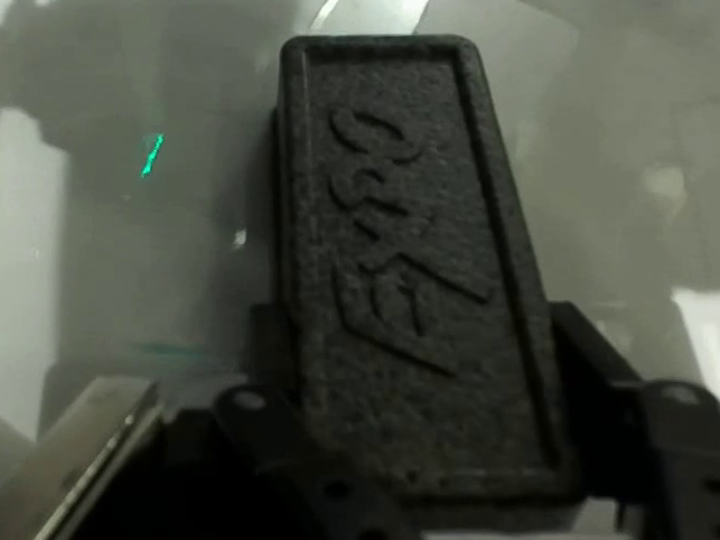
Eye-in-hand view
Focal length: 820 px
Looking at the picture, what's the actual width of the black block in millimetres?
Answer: 48
